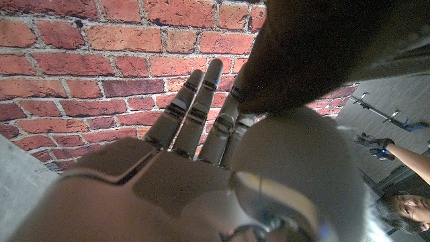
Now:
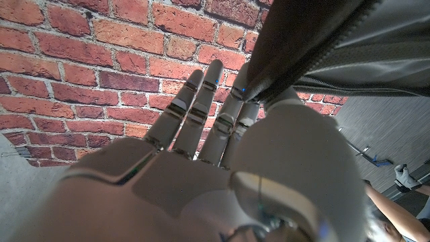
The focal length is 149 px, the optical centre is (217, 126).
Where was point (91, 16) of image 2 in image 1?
[82, 24]
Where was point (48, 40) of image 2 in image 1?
[46, 59]
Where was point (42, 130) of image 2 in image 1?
[63, 145]
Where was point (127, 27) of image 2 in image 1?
[120, 28]
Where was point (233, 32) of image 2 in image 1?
[236, 11]
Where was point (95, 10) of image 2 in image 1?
[84, 17]
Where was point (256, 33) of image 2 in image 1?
[263, 7]
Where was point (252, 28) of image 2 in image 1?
[257, 1]
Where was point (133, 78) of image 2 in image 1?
[136, 82]
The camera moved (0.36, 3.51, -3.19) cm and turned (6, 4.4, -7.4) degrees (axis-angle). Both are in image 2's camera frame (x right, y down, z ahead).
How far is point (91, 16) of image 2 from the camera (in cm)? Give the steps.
In image 1: (82, 24)
Lens distortion: small, but non-square pixels can throw off triangulation
Estimated depth ≈ 40.4 cm
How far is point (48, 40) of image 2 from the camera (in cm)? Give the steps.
In image 1: (46, 59)
Lens distortion: small, but non-square pixels can throw off triangulation
Estimated depth ≈ 41.4 cm
